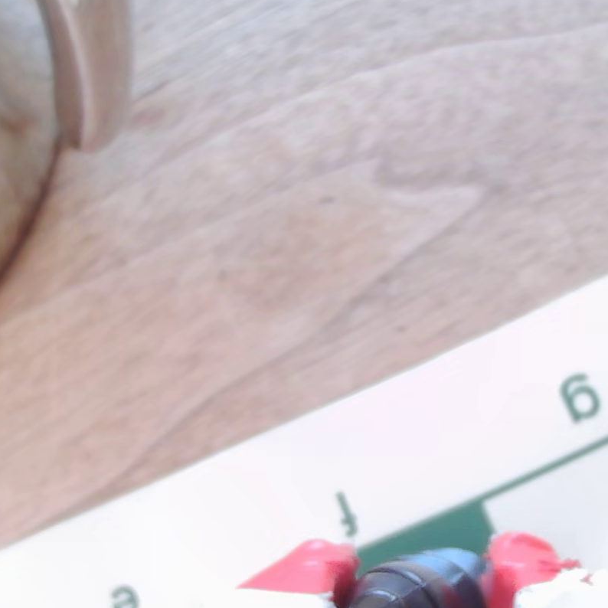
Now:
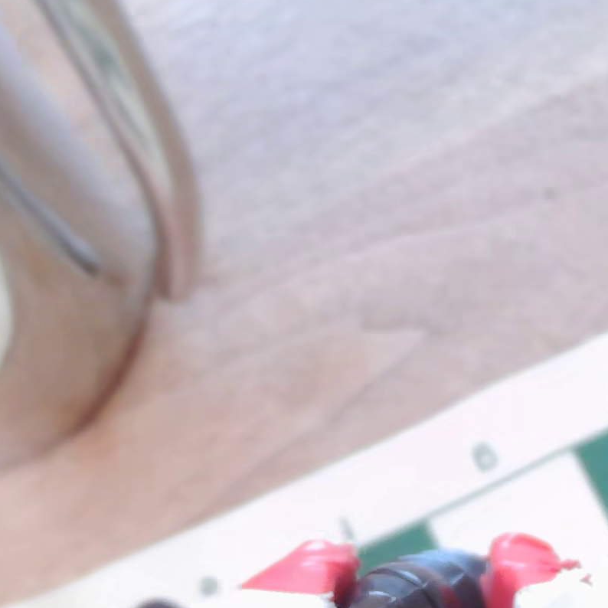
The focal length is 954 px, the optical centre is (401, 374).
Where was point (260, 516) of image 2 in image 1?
[212, 488]
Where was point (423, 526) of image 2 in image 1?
[476, 509]
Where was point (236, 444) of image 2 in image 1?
[176, 367]
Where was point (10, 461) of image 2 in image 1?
out of view
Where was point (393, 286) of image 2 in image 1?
[430, 118]
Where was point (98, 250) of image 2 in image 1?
out of view
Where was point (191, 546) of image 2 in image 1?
[104, 533]
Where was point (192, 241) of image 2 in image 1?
[104, 38]
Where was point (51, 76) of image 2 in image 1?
out of view
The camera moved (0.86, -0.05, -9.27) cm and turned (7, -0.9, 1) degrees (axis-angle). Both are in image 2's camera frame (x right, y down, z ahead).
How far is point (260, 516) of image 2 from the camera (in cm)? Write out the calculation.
In image 1: (212, 488)
Lens distortion: small
With the camera's turn undone = (212, 488) rotated by (-7, 0.9, -1) degrees = (227, 611)
Shift in y = 611 − 516 = 95 px
Pixels from centre = 611 − 374 = 237 px
Depth = (focal length × move down − pixels from centre × move ahead) ÷ shift = (954 × (-0.05) − 237 × (-9.27)) ÷ 95 = (-47.7 − (-2196.99)) ÷ 95 = 2149.29 ÷ 95 = 22.6 cm
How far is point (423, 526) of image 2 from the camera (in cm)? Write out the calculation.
In image 1: (476, 509)
Lens distortion: small
With the camera's turn undone = (476, 509) rotated by (-7, 0.9, -1) degrees = (497, 629)
Shift in y = 629 − 526 = 103 px
Pixels from centre = 629 − 374 = 255 px
Depth = (focal length × move down − pixels from centre × move ahead) ÷ shift = (954 × (-0.05) − 255 × (-9.27)) ÷ 103 = (-47.7 − (-2363.85)) ÷ 103 = 2316.15 ÷ 103 = 22.5 cm
